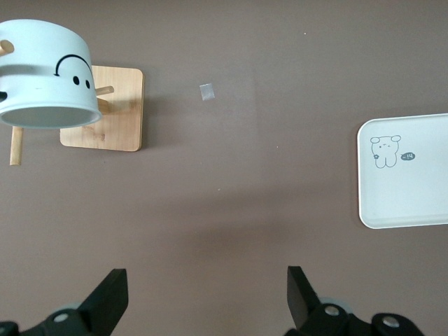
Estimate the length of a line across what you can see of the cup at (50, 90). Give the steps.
Physical span ~ 11.5 cm
Opposite edges: (50, 22), (50, 128)
Apparent span = 128 - 22 = 106 px
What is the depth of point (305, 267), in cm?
56.2
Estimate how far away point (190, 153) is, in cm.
54.2
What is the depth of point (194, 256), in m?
0.565
